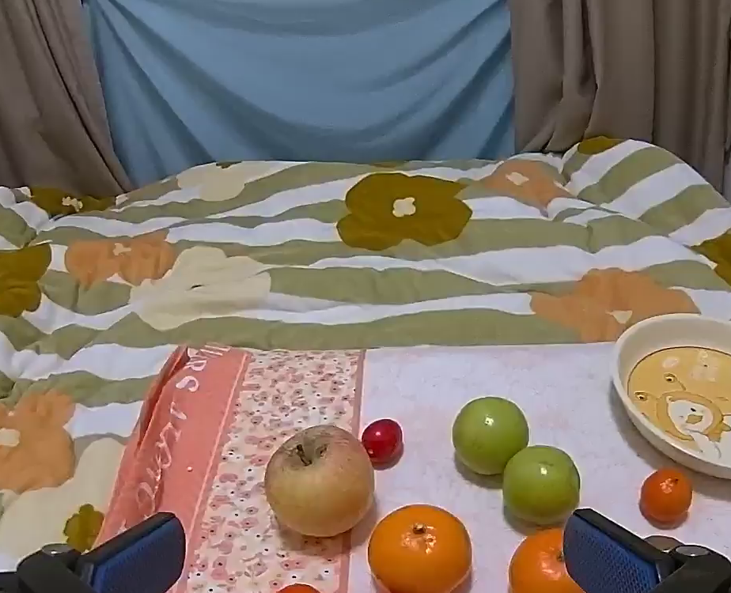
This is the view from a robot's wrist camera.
What's the camera depth reading for the surface at (12, 507)? [millimetres] Roughly is fine. -> 638 millimetres or so.
What's the camera depth reading for the surface at (706, 236)? [millimetres] Roughly is fine. -> 1072 millimetres or so.
What's the camera depth reading for the surface at (679, 136)? [millimetres] Roughly is fine. -> 1476 millimetres or so.
What's the camera depth reading for the surface at (63, 35)? [millimetres] Roughly is fine. -> 1328 millimetres or so.
What's the camera depth reading for the surface at (706, 364)? [millimetres] Roughly is fine. -> 482 millimetres or so.
What's the camera depth reading for the surface at (511, 542)? [millimetres] Roughly is fine. -> 358 millimetres or so.
Give me the range from the camera to the surface at (66, 279). [millimetres] Roughly is fine. -> About 1047 millimetres.
